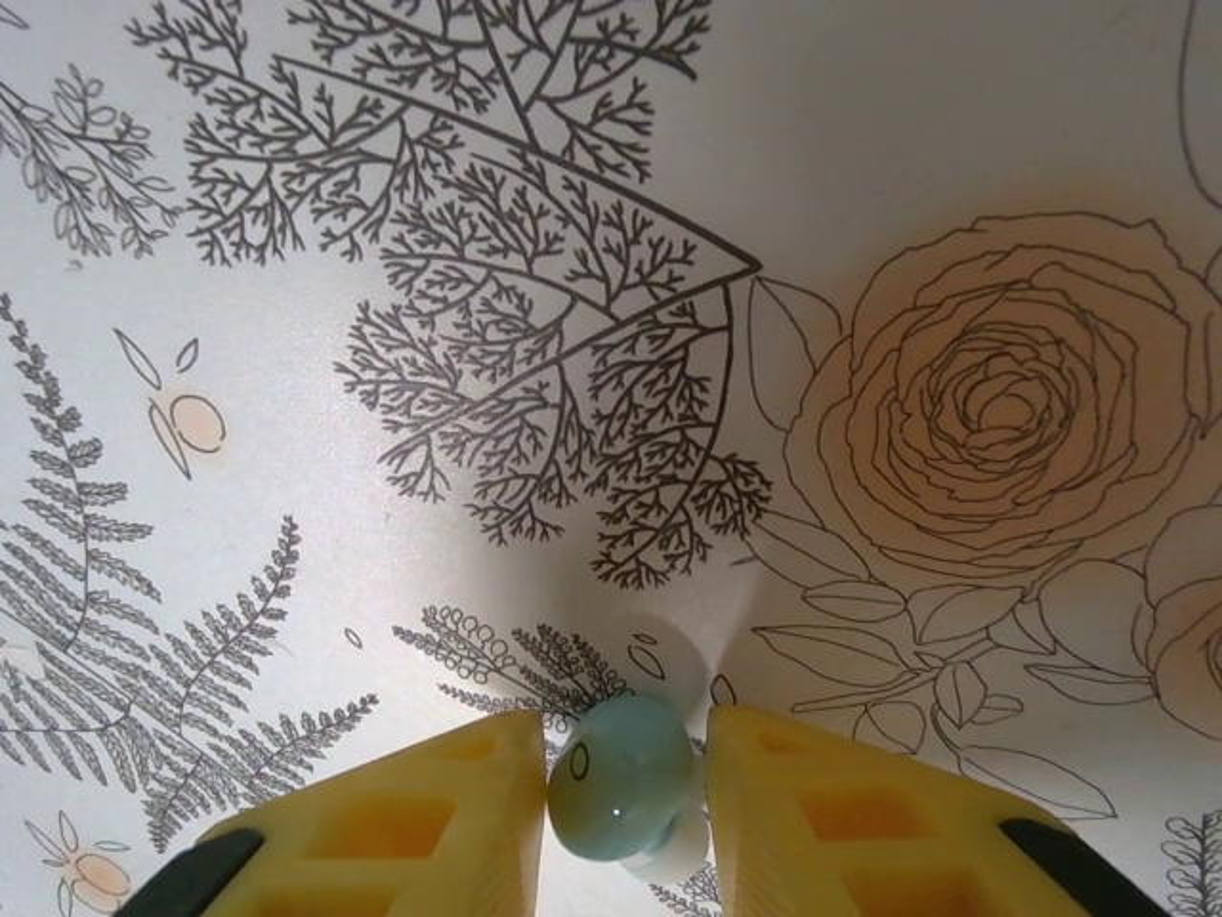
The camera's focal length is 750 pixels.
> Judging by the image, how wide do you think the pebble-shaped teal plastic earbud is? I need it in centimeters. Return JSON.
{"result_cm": 1.6}
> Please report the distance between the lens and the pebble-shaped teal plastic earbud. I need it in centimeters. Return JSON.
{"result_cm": 8.5}
